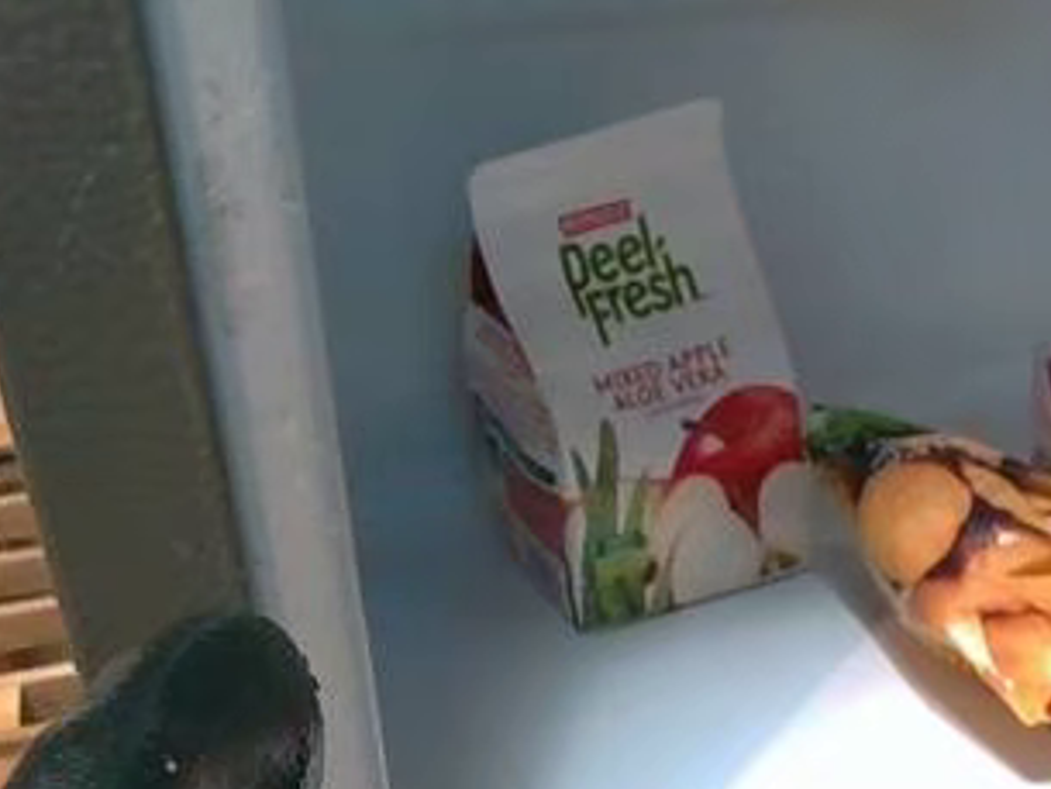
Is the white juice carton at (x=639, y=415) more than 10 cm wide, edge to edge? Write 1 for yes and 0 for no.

0

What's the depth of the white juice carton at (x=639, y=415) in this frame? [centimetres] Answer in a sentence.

The camera is 34.2 cm from the white juice carton at (x=639, y=415).

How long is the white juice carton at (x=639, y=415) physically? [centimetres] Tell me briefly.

Somewhere around 11.7 cm.

